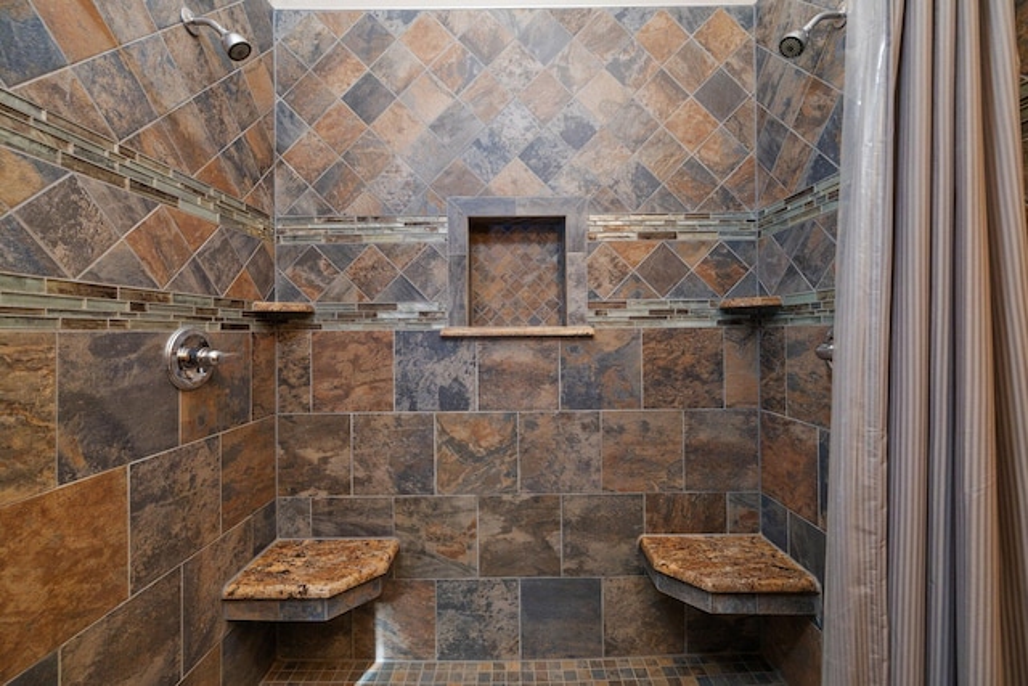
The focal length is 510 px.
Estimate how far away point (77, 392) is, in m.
1.155
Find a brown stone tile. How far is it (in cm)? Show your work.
Position in the image: (172, 508)
Edges: (137, 590), (199, 442)
Span in the image = √((199 - 137)² + (590 - 442)²) = 160 px
True span ≈ 43.7 cm
Depth = focal length × true span / span in the image = 510 × 43.7 / 160 = 139.3 cm
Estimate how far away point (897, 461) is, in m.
1.052
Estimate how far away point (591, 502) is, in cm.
182.3
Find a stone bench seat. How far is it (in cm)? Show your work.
Position in the image: (730, 574)
Edges: (643, 555), (819, 595)
Span in the image = √((819 - 643)² + (595 - 555)²) = 180 px
True span ≈ 56.5 cm
Depth = focal length × true span / span in the image = 510 × 56.5 / 180 = 160.1 cm
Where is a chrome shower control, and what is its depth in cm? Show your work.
Position in the image: (190, 359)
Edges: (187, 328), (193, 387)
Span in the image = √((193 - 187)² + (387 - 328)²) = 59 px
True span ≈ 16.7 cm
Depth = focal length × true span / span in the image = 510 × 16.7 / 59 = 144.4 cm
